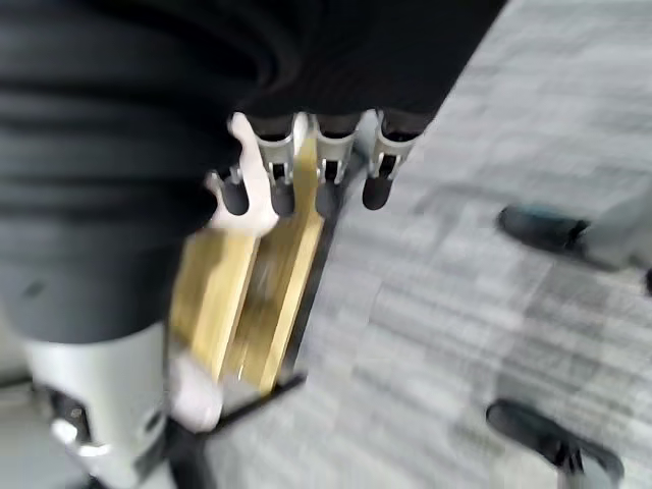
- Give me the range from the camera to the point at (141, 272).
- The camera sees the point at (141, 272) at a depth of 73 mm.
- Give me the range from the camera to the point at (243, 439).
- The camera sees the point at (243, 439) at a depth of 886 mm.
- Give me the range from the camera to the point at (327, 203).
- The camera sees the point at (327, 203) at a depth of 166 mm.
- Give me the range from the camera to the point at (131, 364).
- The camera sees the point at (131, 364) at a depth of 94 mm.
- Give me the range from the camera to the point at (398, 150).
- The camera sees the point at (398, 150) at a depth of 126 mm.
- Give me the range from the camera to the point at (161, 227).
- The camera sees the point at (161, 227) at a depth of 62 mm.
